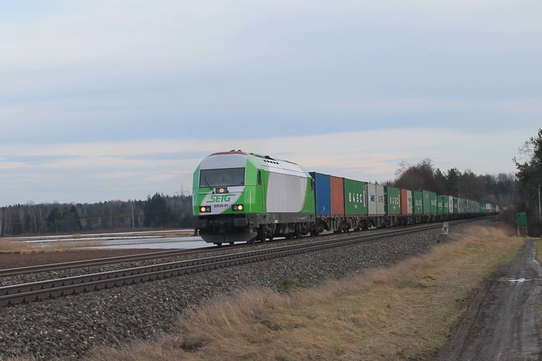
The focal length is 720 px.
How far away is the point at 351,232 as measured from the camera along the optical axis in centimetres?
4885

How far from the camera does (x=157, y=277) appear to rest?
17.8 m

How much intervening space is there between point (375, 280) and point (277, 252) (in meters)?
5.87

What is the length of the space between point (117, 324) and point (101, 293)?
6.89ft

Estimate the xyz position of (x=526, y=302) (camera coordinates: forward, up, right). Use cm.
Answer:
(1616, -274, 570)

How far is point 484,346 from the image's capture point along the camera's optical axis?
10.9 metres

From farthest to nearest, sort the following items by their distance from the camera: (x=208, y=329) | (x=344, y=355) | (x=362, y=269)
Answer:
(x=362, y=269) → (x=208, y=329) → (x=344, y=355)

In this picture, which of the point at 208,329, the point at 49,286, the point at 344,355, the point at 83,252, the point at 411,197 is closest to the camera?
the point at 344,355

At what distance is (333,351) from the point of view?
10.4 metres

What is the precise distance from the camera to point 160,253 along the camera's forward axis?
2969 cm

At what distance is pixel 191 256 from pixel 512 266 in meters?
12.1

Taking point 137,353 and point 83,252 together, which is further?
point 83,252

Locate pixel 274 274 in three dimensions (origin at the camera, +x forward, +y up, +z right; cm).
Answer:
(2001, -263, 8)

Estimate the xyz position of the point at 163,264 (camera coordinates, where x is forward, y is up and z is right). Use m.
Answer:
(20.89, -2.46, -3.12)

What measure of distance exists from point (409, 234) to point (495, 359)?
1388 inches

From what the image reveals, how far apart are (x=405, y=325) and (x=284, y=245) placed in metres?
17.1

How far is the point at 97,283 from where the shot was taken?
15.9 meters

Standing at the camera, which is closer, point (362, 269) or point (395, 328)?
point (395, 328)

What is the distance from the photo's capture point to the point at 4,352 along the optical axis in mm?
10307

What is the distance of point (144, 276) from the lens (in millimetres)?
17656

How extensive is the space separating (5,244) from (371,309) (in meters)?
57.6

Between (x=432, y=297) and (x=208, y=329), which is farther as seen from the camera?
(x=432, y=297)

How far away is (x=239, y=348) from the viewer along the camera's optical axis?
1071 centimetres
